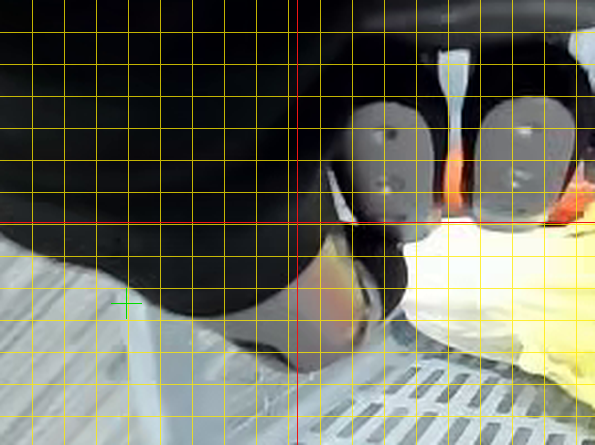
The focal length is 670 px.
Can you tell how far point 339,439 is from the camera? 0.296 m.
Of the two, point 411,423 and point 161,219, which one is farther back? Point 411,423.
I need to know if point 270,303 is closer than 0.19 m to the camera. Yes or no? Yes.
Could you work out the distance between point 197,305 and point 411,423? 0.233 m.
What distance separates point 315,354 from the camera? 0.108 m.
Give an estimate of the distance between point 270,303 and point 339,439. 0.226 m.
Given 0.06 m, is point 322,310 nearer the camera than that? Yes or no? No.
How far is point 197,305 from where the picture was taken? 0.087 m.
